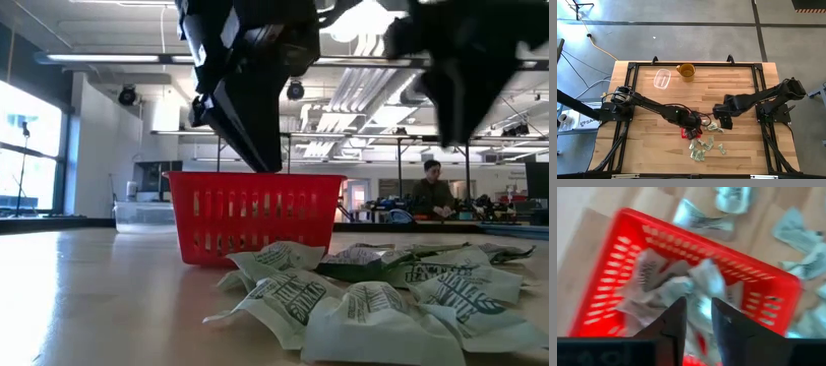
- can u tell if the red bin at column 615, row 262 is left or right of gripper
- Left
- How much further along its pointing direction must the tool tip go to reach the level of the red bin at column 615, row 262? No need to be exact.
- 1 inch
